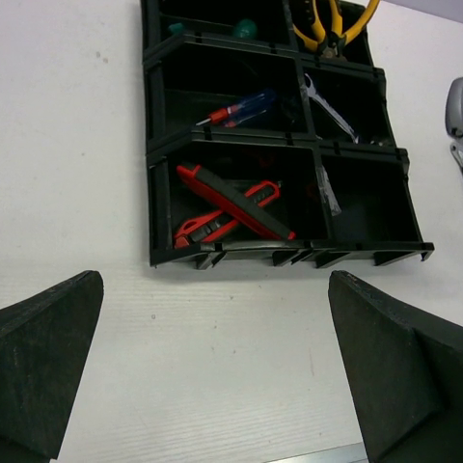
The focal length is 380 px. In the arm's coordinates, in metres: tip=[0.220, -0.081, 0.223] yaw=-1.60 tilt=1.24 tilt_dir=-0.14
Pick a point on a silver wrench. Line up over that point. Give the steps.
Silver wrench: at (330, 110)
Spot straight below the gripper: (147, 331)
Offset right in the picture ≈ 0.208 m
Offset up in the picture ≈ 0.279 m
Picture right, in the arm's axes = (cos(yaw), sin(yaw)) = (cos(-1.60), sin(-1.60)) = (-0.029, -1.000)
Picture up, in the arm's axes = (-sin(yaw), cos(yaw)) = (1.000, -0.029)
Move = offset right × picture right + offset up × picture up = 0.208 × (-0.029, -1.000) + 0.279 × (1.000, -0.029) = (0.273, -0.216) m
New position = tip + move = (0.220, -0.081) + (0.273, -0.216) = (0.493, -0.297) m
Length of the move = √(0.273² + (-0.216)²) = 0.348 m
Lined up before moving (within 0.02 m)? 0.348 ≥ 0.02, so no
